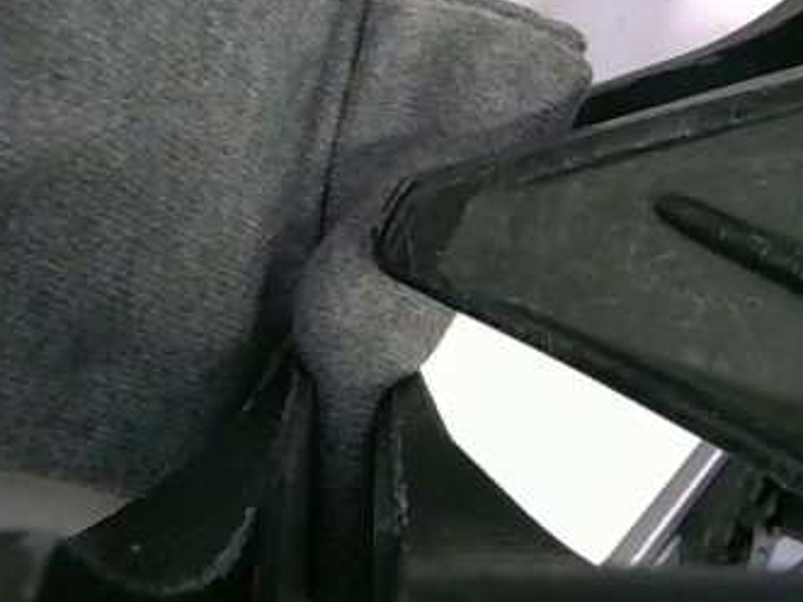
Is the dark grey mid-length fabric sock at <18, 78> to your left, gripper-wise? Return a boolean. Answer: True
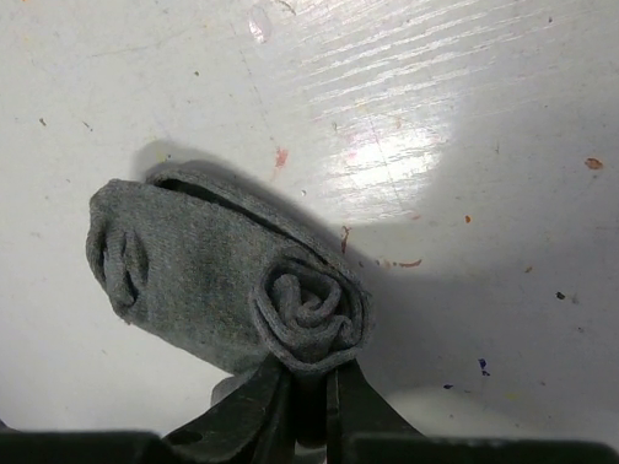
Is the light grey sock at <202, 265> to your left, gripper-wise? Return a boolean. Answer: True
